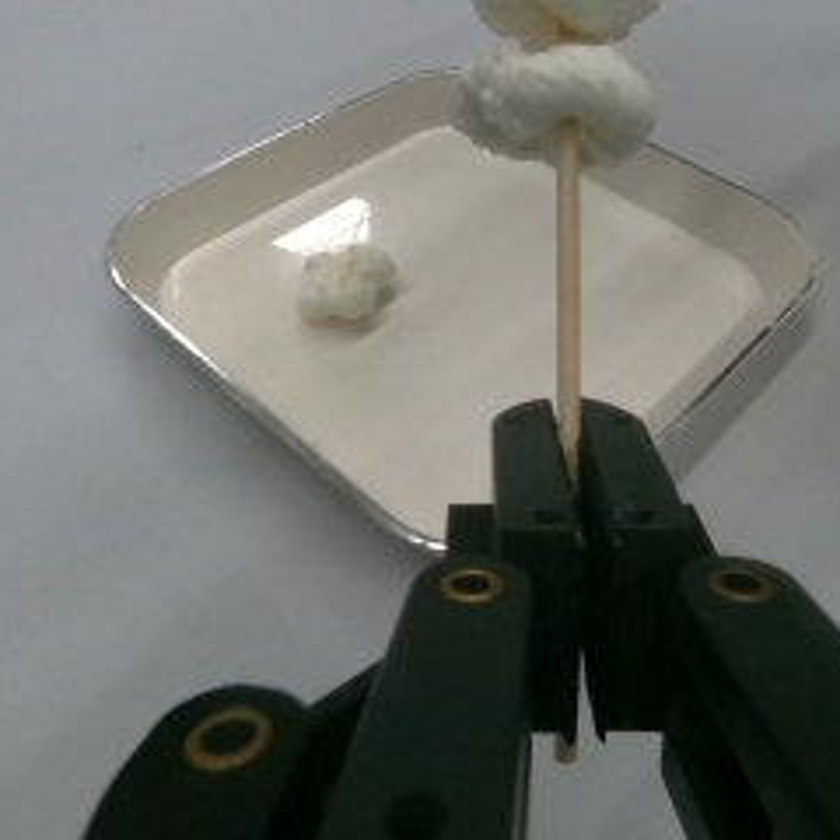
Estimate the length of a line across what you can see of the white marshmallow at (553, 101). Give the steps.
Physical span ≈ 1.7 cm
Endpoints: (550, 160), (556, 48)
Span in the image = √((556 − 550)² + (160 − 48)²) = 112 px
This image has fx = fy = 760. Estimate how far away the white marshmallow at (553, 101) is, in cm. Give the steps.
Distance from the camera = focal length × physical span ÷ span in the image = 760 × 1.7 ÷ 112 = 11.5 cm
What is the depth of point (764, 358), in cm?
20.7
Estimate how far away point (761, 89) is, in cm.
30.4
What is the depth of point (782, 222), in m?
0.216
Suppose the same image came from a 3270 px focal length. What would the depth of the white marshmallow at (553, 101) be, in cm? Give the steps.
Distance from the camera = focal length × physical span ÷ span in the image = 3270 × 1.7 ÷ 112 = 49.6 cm
